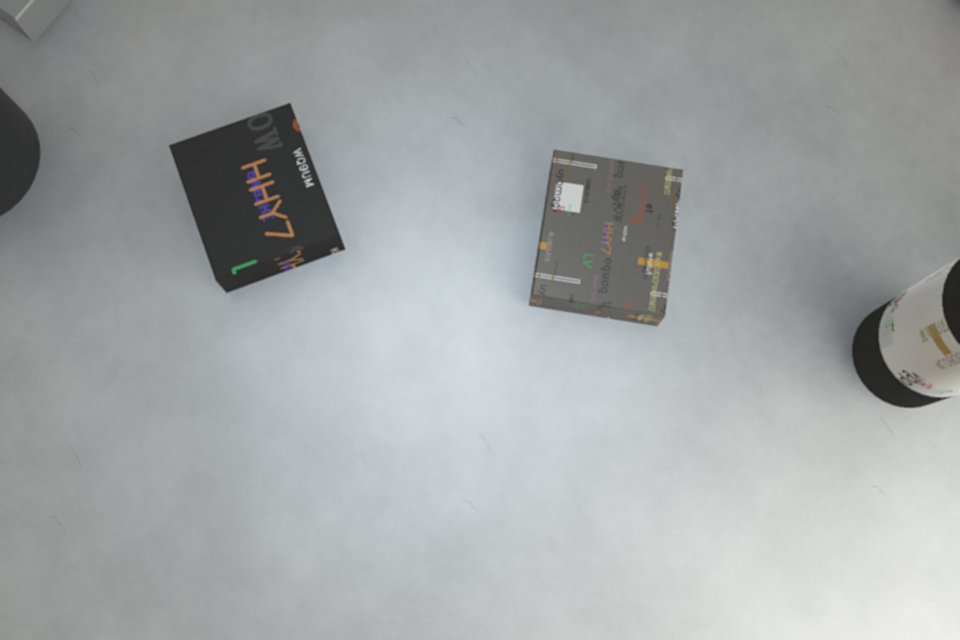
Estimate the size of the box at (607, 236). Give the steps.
True span ≈ 8.8 cm
Opposite edges: (595, 316), (620, 160)
Apparent span = sqrt((620 - 595)^2 + (316 - 160)^2) = 158 px
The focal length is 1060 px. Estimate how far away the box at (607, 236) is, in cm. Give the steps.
Distance from the camera = focal length * true span / apparent span = 1060 * 8.8 / 158 = 59.0 cm
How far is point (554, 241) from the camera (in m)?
0.578
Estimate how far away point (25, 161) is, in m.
0.594
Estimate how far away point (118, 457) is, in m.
0.574
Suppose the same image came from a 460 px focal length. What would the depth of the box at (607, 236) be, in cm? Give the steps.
Distance from the camera = focal length * true span / apparent span = 460 * 8.8 / 158 = 25.6 cm
